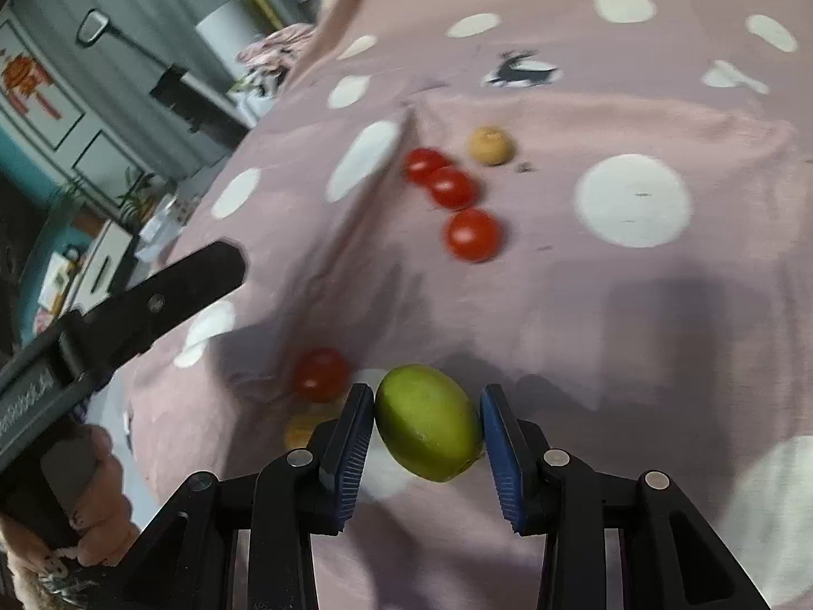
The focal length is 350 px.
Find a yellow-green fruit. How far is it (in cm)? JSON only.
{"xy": [428, 422], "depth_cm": 10.6}
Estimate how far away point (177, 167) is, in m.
1.585
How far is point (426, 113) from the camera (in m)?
0.223
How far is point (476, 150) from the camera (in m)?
0.202
